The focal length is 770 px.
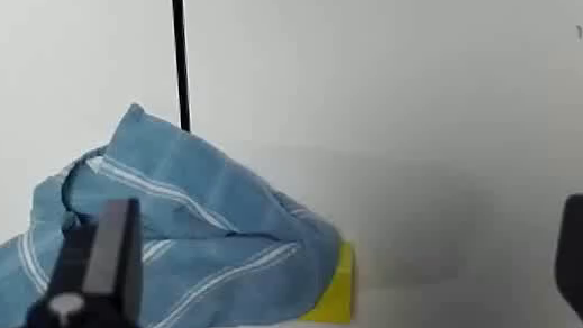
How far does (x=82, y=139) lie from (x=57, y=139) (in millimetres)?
23

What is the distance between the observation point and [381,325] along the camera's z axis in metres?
0.68

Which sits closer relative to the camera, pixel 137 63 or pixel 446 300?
pixel 137 63

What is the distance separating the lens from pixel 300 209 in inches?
24.67

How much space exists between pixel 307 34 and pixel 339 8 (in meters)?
0.03

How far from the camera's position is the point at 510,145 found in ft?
2.00

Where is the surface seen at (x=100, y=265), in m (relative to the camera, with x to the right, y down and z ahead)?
(-0.032, 0.017, 0.127)

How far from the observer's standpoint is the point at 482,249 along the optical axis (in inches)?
25.36

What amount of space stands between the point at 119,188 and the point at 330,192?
0.567ft

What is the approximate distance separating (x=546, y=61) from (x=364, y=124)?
13.8 cm

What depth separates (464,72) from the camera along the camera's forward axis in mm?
591

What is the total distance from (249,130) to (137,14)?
0.13 metres

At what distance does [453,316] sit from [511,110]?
184 mm

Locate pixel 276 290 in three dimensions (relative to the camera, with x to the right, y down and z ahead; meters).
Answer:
(-0.013, 0.099, 0.611)

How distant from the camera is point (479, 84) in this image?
594mm

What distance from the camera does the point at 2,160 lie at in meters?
0.66

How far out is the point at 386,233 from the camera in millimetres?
648

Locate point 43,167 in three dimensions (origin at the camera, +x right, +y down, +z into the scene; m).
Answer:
(-0.220, 0.004, 0.659)

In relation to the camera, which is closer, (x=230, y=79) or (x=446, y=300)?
(x=230, y=79)

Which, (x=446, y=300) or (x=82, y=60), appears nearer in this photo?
(x=82, y=60)

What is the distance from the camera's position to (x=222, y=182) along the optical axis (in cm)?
61.6
